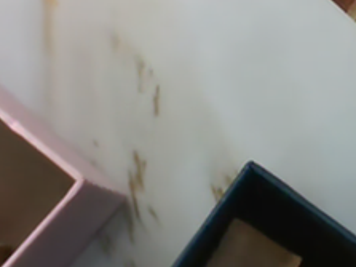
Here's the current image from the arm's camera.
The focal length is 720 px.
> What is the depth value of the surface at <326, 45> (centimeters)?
About 31.2 cm.
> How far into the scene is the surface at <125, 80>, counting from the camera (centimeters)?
That's 32.1 cm.
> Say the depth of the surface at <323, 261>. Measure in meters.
Roughly 0.295 m.
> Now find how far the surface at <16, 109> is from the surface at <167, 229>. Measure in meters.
Around 0.078 m, point to point.
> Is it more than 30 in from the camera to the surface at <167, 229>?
No
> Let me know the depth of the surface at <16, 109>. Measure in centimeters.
I'd say 29.1 cm.
